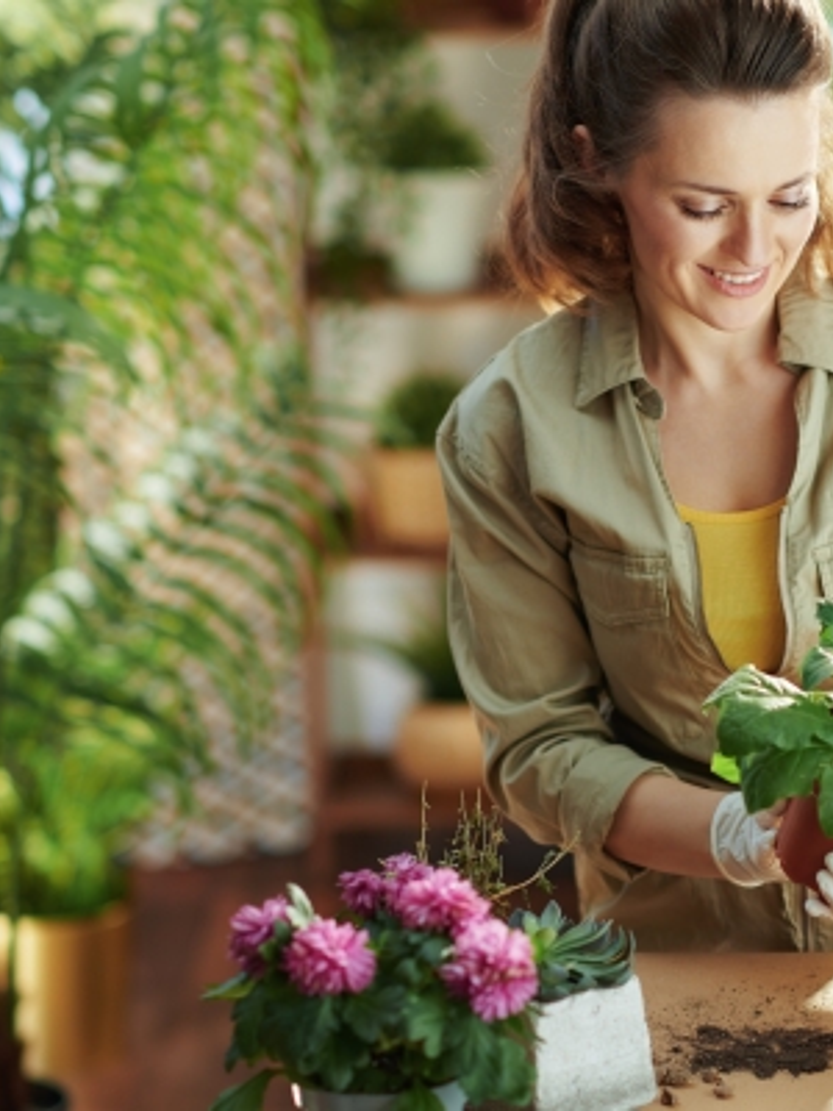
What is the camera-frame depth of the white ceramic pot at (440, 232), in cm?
430.1
